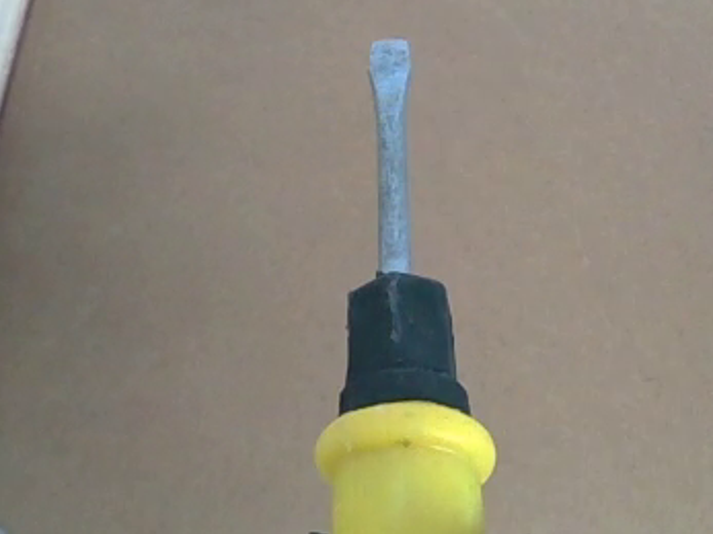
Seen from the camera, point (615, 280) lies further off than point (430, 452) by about 0.139 metres.
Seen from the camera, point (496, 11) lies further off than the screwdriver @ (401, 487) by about 0.142 metres.
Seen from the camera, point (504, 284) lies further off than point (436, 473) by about 0.124 metres.
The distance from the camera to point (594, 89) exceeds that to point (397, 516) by 0.154 metres.
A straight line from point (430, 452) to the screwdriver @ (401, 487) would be 0.005 metres long.
